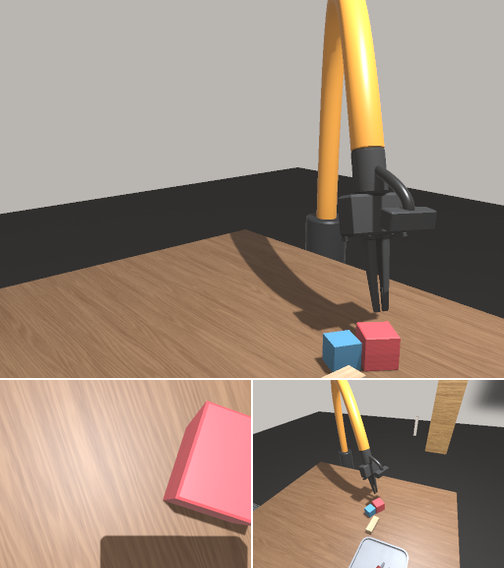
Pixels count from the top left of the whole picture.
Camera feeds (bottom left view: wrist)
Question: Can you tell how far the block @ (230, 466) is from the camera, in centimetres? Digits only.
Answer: 11.0

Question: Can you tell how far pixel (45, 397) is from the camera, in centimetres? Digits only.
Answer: 15.5

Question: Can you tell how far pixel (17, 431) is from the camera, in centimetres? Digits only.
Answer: 15.3

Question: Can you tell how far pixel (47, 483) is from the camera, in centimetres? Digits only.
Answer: 15.0

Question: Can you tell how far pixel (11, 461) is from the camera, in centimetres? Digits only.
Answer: 15.2

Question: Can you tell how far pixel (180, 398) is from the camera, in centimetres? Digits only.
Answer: 15.5

